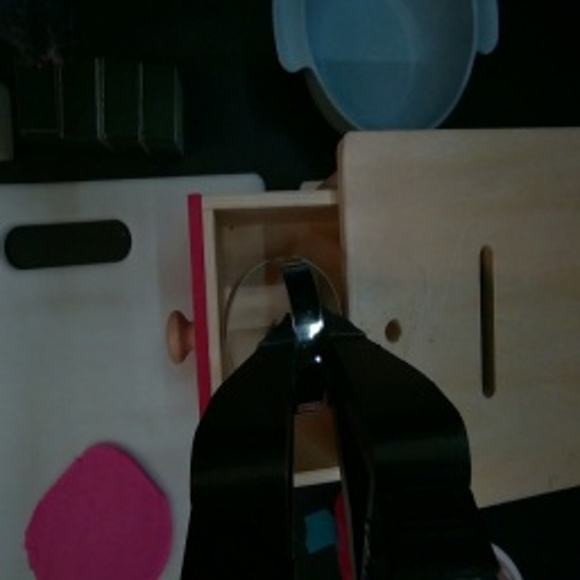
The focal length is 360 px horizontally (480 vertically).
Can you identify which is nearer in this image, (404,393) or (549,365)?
(404,393)

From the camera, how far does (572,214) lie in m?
0.188

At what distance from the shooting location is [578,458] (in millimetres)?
195

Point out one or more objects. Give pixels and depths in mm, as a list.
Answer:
- blue-grey bowl (384, 57): 274 mm

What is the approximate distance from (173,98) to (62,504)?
22.2cm

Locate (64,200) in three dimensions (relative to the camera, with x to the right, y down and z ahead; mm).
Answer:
(-154, -47, 244)

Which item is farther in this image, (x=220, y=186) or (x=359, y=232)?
(x=220, y=186)

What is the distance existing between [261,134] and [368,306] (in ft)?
0.482

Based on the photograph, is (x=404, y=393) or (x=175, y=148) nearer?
(x=404, y=393)

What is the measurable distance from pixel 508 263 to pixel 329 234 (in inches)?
4.72

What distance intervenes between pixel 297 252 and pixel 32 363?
0.194 meters

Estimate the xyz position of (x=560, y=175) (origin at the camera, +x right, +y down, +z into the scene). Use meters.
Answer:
(0.145, -0.046, 0.186)

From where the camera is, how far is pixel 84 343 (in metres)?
0.248

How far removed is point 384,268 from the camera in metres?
0.171

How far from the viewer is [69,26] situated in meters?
0.242

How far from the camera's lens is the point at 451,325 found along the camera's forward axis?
0.178 meters

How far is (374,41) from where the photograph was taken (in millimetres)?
273

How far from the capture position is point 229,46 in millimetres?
261
